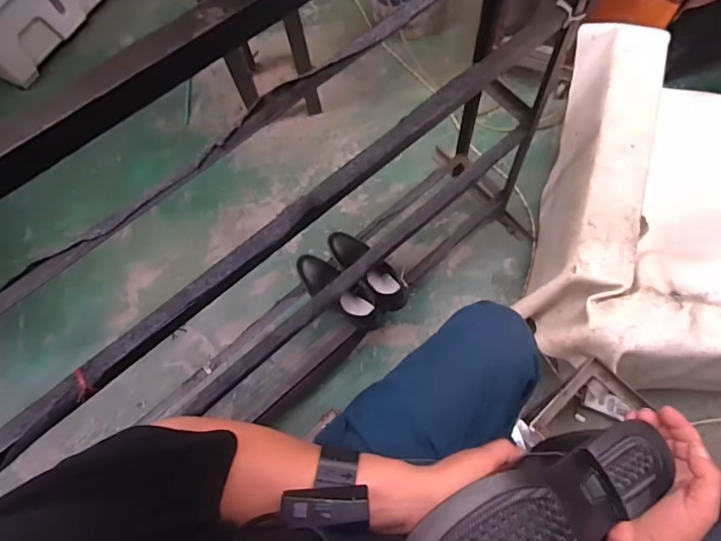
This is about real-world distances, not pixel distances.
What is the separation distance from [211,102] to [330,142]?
0.43 m

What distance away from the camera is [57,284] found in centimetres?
138.3

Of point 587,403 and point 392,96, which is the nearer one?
point 587,403

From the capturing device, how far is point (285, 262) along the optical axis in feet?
4.57

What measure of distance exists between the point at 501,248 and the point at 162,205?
40.26 inches

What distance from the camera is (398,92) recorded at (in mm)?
1626

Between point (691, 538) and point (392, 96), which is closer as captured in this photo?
point (691, 538)

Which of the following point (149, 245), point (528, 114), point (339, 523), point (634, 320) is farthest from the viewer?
point (149, 245)

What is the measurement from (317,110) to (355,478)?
1.37 metres

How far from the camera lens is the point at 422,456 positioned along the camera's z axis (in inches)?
19.35

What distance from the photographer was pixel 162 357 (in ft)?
4.23

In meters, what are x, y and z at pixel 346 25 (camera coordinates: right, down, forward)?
(-0.039, -0.907, 1.811)

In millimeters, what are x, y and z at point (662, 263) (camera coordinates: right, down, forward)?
(692, -16, 988)

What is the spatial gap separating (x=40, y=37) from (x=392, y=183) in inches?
49.31

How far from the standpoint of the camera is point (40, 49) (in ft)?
5.57

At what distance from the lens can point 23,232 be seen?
1.49 m

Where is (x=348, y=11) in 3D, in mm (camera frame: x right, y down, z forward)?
(-30, -950, 1799)

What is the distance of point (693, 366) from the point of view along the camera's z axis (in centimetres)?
93.4

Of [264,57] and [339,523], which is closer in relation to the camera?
[339,523]

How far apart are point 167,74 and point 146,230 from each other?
3.871 ft

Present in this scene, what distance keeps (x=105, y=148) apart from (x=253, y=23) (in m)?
1.35

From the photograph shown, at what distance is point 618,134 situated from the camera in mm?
1075

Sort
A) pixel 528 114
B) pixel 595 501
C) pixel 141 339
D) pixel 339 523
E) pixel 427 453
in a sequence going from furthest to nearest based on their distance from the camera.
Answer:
pixel 528 114 → pixel 141 339 → pixel 427 453 → pixel 595 501 → pixel 339 523
